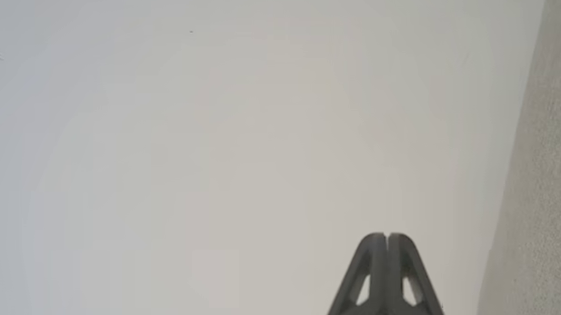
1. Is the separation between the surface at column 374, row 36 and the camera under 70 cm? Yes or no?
Yes.
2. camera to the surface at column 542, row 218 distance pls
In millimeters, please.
Approximately 276 mm.
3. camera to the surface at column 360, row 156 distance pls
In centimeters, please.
Approximately 57.5 cm.
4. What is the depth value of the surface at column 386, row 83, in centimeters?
Approximately 53.9 cm.
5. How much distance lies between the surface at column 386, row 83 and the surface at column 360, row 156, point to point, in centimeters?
Approximately 10.1 cm.
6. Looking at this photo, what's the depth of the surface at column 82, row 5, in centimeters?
Approximately 57.7 cm.
